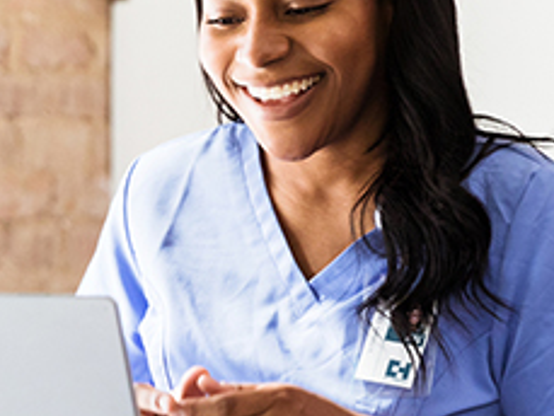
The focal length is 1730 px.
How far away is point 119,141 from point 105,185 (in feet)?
0.28

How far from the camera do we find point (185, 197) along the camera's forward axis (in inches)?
66.8

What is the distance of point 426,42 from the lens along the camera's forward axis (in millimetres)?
1603

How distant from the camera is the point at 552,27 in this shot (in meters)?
2.80

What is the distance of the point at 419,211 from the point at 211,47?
26cm

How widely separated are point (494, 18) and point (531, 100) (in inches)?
5.9

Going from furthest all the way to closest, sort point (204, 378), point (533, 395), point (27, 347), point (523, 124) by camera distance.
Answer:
point (523, 124)
point (533, 395)
point (204, 378)
point (27, 347)

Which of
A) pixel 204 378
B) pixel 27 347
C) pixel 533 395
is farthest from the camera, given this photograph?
pixel 533 395

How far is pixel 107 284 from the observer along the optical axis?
5.72ft

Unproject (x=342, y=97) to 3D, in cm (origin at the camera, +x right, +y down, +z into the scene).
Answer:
(6, -10, 159)

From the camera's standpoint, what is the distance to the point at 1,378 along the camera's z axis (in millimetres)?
996

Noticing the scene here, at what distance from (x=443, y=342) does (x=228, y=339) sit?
20cm

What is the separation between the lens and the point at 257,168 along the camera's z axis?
1671 mm

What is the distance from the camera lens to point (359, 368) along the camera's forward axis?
4.89 feet

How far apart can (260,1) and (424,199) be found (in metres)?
0.24

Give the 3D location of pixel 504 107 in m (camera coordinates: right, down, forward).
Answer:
(0.37, -0.16, 2.83)

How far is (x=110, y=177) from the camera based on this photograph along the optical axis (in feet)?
10.6

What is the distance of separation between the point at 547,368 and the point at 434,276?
0.41ft

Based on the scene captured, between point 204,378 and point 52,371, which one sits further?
point 204,378

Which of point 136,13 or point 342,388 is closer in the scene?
point 342,388

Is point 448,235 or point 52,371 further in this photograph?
point 448,235

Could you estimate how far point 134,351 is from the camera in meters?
1.70

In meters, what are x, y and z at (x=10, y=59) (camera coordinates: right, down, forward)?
(-0.46, -0.26, 2.99)
